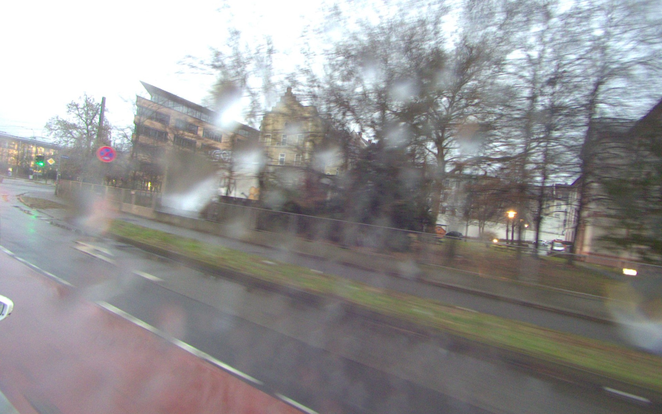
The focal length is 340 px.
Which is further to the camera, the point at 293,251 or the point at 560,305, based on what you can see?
the point at 293,251

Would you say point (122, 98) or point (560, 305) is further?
point (122, 98)

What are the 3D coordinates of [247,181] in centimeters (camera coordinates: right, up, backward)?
(-803, 318, -3219)

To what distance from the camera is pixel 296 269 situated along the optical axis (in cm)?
835

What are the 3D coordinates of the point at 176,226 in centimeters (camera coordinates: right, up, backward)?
(-721, -45, -1575)

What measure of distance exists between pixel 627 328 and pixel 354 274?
5.74m

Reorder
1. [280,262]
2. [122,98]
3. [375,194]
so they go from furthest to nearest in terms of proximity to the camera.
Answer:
[375,194], [122,98], [280,262]

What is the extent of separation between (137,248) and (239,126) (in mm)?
8252

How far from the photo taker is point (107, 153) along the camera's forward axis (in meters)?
13.3

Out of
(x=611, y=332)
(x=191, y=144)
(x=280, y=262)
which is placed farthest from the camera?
(x=191, y=144)

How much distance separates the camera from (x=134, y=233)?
1132cm

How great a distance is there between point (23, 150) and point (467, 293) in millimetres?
36137

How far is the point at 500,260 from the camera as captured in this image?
21763mm

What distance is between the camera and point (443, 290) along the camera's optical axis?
8.27 meters

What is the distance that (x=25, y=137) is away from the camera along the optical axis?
28461mm

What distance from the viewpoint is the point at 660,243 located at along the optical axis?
31.0ft

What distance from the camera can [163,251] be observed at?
29.5 ft

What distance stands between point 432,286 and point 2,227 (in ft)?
39.4

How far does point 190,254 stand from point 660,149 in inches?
391

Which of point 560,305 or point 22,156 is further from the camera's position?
point 22,156

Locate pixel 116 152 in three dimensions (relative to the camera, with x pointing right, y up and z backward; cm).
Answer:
(-853, 241, -1342)

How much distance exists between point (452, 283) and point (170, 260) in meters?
7.16

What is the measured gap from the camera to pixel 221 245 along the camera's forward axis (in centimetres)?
1067
